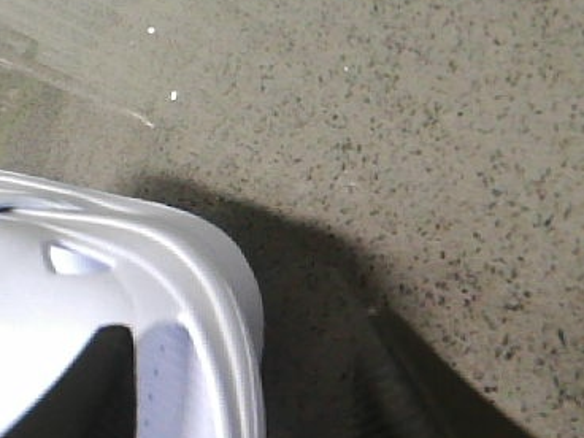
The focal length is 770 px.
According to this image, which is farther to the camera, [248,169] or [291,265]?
[248,169]

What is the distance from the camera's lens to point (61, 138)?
1.896 feet

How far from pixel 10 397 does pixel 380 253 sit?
133 millimetres

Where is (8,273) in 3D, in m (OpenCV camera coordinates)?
(-0.103, 0.020, 0.279)

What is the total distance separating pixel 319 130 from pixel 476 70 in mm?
79

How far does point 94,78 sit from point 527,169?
404 millimetres

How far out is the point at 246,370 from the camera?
216 millimetres

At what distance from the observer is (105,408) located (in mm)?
91

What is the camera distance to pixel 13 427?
8.3 centimetres

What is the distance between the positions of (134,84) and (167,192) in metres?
0.120

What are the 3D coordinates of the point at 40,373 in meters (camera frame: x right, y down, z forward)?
(-0.082, 0.050, 0.253)

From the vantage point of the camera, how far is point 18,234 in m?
0.287

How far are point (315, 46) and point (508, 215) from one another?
0.472 feet

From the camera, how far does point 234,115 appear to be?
1.257ft

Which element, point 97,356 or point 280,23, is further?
point 280,23

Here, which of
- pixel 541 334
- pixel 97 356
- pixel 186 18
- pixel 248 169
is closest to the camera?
pixel 97 356

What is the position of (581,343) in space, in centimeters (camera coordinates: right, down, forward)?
(7.3, 3.1, 20.6)

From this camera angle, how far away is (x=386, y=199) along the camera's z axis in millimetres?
279

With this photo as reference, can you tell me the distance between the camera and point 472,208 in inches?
9.73

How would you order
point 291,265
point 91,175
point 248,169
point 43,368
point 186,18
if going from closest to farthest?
point 43,368 → point 291,265 → point 248,169 → point 186,18 → point 91,175

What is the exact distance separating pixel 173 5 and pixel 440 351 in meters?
0.329

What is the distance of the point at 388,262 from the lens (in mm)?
268

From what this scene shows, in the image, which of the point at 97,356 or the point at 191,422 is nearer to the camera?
the point at 97,356
